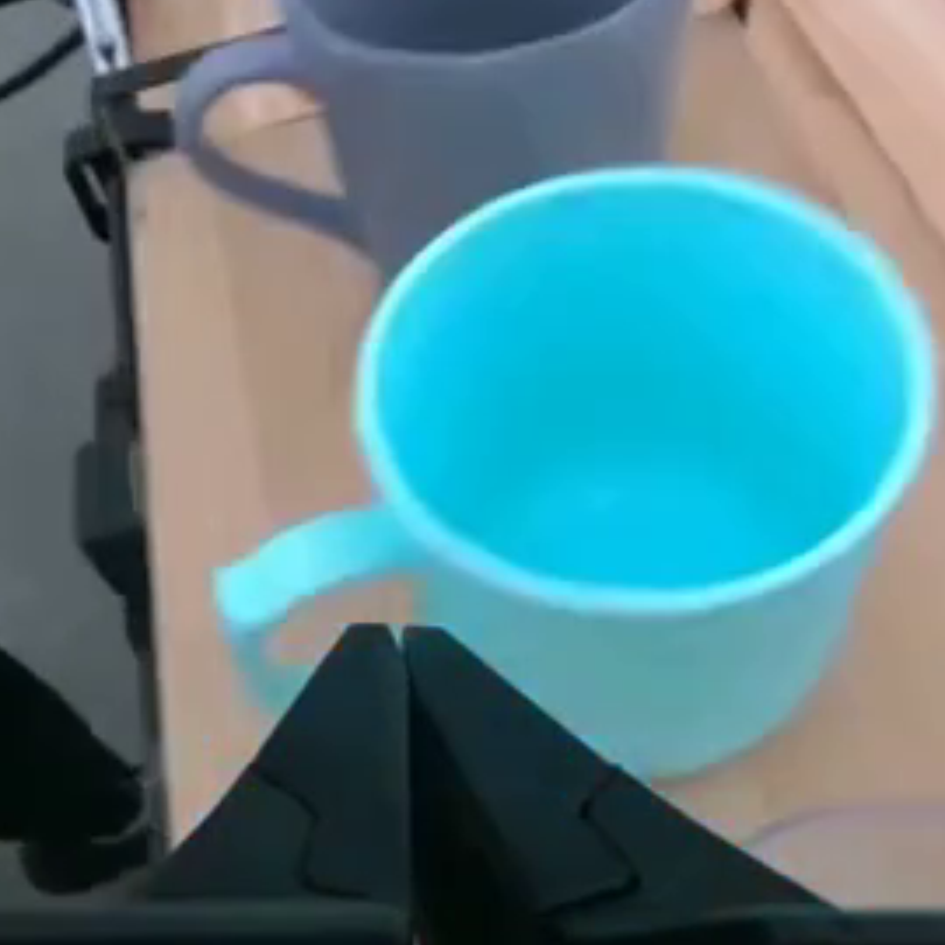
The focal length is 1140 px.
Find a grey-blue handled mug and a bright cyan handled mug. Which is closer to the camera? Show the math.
Grey-blue handled mug: at (488, 15), depth ≈ 28.7 cm
Bright cyan handled mug: at (649, 449), depth ≈ 23.7 cm
Comparison: 23.7 < 28.7
Answer: bright cyan handled mug
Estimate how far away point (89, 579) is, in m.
1.491
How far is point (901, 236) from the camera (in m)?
0.472
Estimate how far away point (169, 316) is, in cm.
32.6
